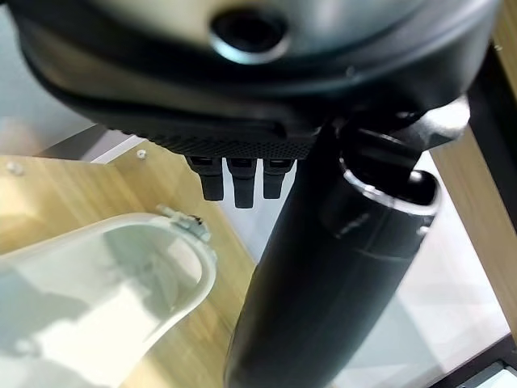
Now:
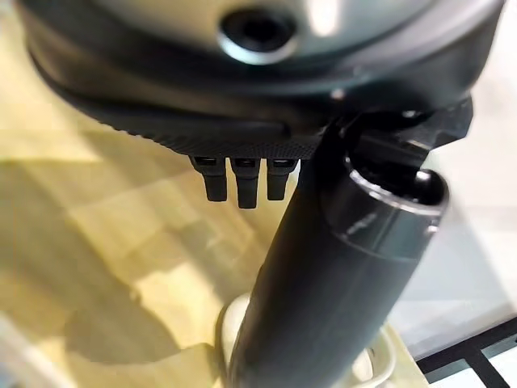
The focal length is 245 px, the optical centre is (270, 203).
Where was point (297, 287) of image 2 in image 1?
on the gripper
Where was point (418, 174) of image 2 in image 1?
on the gripper
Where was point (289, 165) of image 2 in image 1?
on the gripper
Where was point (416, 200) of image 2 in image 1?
on the gripper
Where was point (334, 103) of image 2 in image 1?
on the gripper
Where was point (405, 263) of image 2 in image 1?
on the gripper
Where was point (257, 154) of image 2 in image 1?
on the gripper
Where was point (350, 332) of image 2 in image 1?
on the gripper
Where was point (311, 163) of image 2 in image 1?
on the gripper
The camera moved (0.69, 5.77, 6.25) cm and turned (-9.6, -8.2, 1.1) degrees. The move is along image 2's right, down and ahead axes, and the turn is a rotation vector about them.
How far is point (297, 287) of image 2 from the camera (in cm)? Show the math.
In image 1: it moves with the camera, so can't triangulate
Depth by eye ≈ 6.9 cm
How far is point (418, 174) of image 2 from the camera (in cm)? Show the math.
In image 1: it moves with the camera, so can't triangulate
Depth by eye ≈ 5.6 cm
